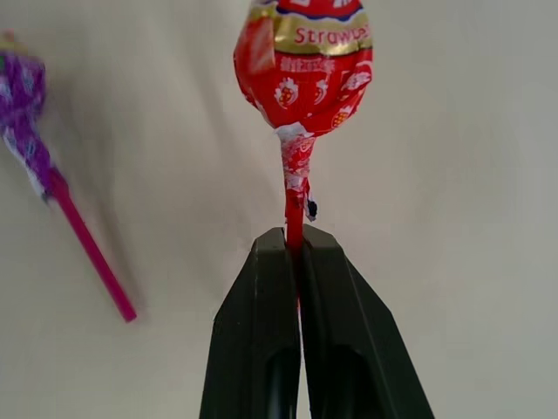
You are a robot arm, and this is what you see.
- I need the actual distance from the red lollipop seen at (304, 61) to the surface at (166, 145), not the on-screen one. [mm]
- They're about 88 millimeters apart.
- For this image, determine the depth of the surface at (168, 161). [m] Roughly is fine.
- 0.14 meters, roughly.
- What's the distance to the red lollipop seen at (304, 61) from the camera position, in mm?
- Its depth is about 68 millimeters.
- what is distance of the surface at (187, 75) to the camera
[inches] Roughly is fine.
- It's 6 inches away.
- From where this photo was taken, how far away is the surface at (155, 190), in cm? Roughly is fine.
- Somewhere near 14 centimeters.
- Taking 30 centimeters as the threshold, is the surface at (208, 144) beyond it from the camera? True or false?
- false
